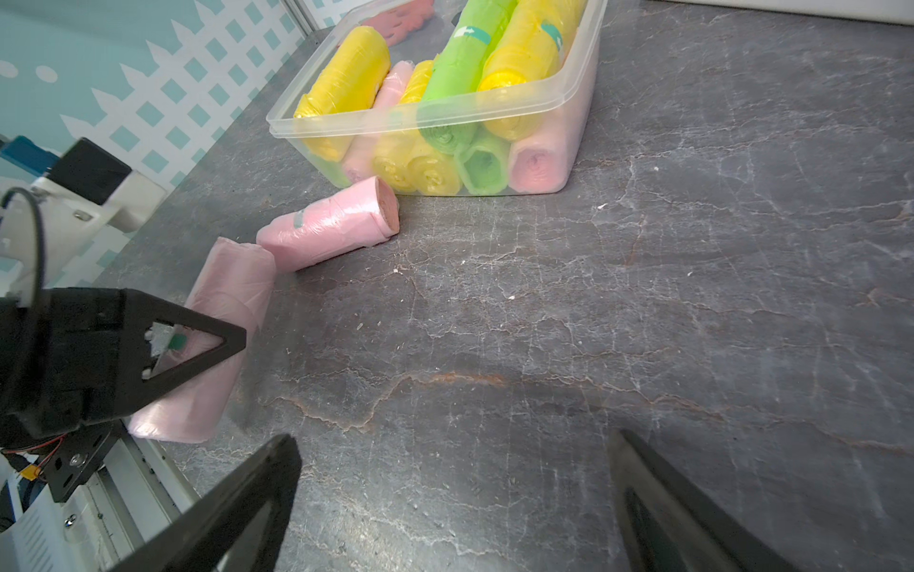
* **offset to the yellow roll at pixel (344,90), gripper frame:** left: 0.107 m / up: 0.101 m / forward: 0.295 m
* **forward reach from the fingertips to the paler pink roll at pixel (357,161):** 0.261 m
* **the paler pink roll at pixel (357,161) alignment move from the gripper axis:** left: 0.093 m / up: 0.043 m
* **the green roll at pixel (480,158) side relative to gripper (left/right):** right
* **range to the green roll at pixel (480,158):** 0.251 m
